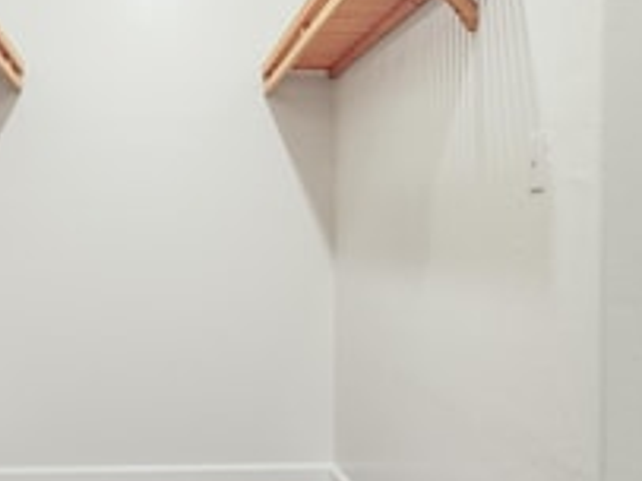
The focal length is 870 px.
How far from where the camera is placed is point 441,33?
2.54 m

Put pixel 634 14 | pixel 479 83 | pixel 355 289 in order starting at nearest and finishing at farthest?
1. pixel 634 14
2. pixel 479 83
3. pixel 355 289

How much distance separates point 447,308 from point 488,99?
609mm

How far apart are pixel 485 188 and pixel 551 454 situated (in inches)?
25.9

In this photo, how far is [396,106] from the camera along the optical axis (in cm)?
298

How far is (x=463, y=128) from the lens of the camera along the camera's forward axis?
7.68ft

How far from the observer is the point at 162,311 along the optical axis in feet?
12.6

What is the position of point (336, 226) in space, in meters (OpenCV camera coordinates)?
(0.05, -0.07, 3.97)

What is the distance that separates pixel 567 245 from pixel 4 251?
268 centimetres

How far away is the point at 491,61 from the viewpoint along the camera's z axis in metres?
2.15

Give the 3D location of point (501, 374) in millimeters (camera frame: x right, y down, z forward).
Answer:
(398, 307, 2086)

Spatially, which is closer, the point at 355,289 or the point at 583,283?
the point at 583,283

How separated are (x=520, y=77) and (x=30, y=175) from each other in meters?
2.43

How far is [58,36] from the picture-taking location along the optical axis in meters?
3.70

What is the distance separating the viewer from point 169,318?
384 centimetres

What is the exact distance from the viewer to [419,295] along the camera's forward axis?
8.98ft

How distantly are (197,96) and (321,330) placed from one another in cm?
119

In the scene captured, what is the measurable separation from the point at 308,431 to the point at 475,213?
2014 millimetres

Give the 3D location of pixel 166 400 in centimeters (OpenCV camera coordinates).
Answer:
(-71, 71, 384)

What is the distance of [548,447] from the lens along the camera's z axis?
1.84 meters

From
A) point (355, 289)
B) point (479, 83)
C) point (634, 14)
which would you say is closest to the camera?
point (634, 14)

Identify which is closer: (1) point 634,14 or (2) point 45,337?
(1) point 634,14

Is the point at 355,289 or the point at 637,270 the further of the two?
the point at 355,289
